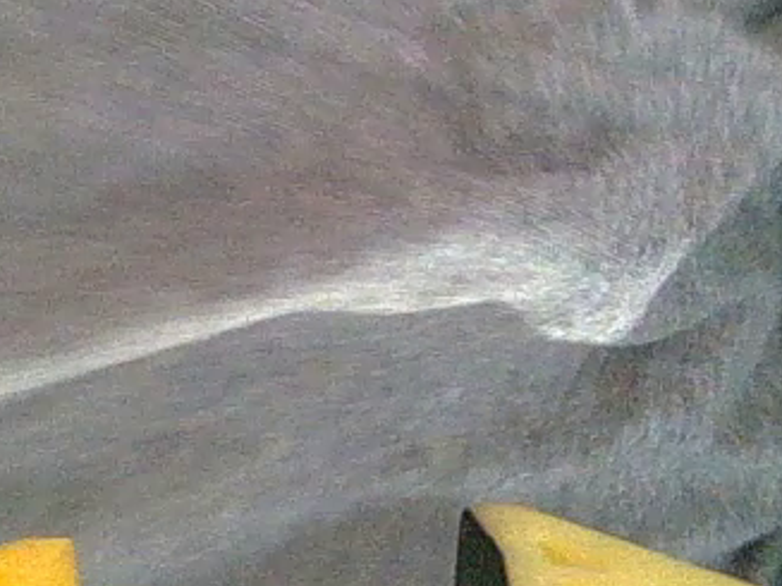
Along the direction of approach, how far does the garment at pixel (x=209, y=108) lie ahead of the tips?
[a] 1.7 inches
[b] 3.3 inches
[b]
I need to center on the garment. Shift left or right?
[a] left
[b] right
[a]
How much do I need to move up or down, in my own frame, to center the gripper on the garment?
Up 0.7 inches
